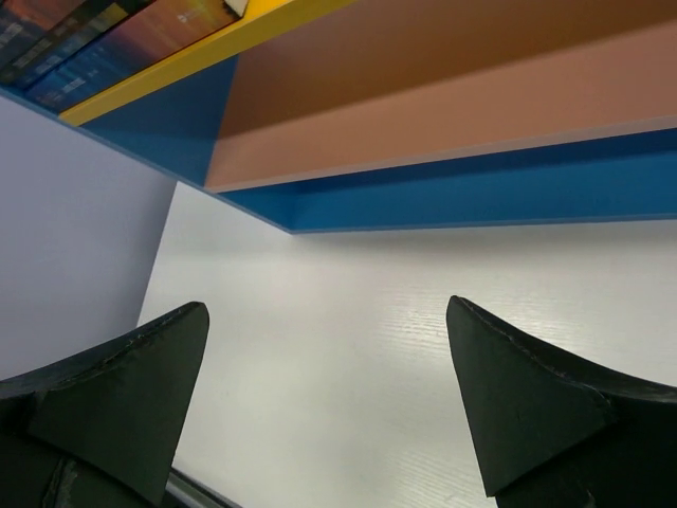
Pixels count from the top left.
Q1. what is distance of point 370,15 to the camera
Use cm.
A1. Approximately 32.6 cm.

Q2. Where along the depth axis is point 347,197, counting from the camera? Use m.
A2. Point 347,197 sits about 0.471 m away.

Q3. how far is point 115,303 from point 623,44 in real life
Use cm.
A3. About 73.5 cm, straight-line.

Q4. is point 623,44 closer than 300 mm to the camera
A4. yes

